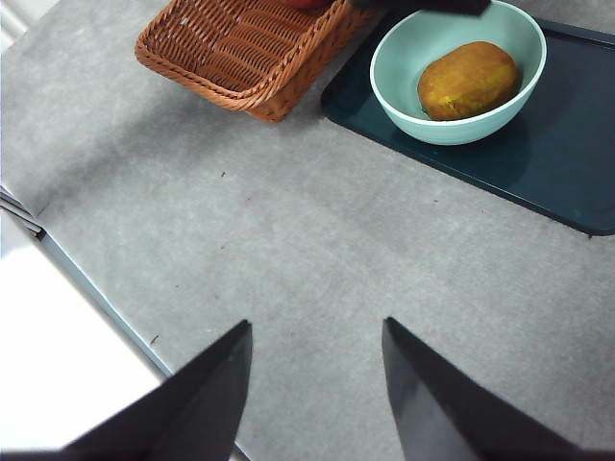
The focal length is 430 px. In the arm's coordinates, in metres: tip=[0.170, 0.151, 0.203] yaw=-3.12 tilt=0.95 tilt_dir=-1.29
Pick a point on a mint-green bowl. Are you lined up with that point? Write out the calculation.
Mint-green bowl: pixel (426, 36)
Going straight down, the gripper lands at: (412, 418)
Offset right in the picture ≈ 0.049 m
Offset up in the picture ≈ 0.279 m
Picture right, in the arm's axes = (cos(yaw), sin(yaw)) = (cos(-3.12), sin(-3.12)) = (-1.000, -0.022)
Picture up, in the arm's axes = (-sin(yaw), cos(yaw)) = (0.022, -1.000)
Move = offset right × picture right + offset up × picture up = 0.049 × (-1.000, -0.022) + 0.279 × (0.022, -1.000) = (-0.043, -0.280) m
Target = tip + move = (0.170, 0.151) + (-0.043, -0.280) = (0.127, -0.129) m
Length of the move = √((-0.043)² + (-0.280)²) = 0.283 m
Lined up (within 0.02 m)? 0.283 ≥ 0.02, so no
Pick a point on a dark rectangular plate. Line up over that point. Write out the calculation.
Dark rectangular plate: pixel (548, 162)
Going straight down, the gripper lands at: (412, 418)
Offset right in the picture ≈ 0.116 m
Offset up in the picture ≈ 0.166 m
Picture right, in the arm's axes = (cos(yaw), sin(yaw)) = (cos(-3.12), sin(-3.12)) = (-1.000, -0.022)
Picture up, in the arm's axes = (-sin(yaw), cos(yaw)) = (0.022, -1.000)
Move = offset right × picture right + offset up × picture up = 0.116 × (-1.000, -0.022) + 0.166 × (0.022, -1.000) = (-0.112, -0.169) m
Target = tip + move = (0.170, 0.151) + (-0.112, -0.169) = (0.058, -0.018) m
Length of the move = √((-0.112)² + (-0.169)²) = 0.203 m
Lined up to begin with (within 0.02 m)? 0.203 ≥ 0.02, so no
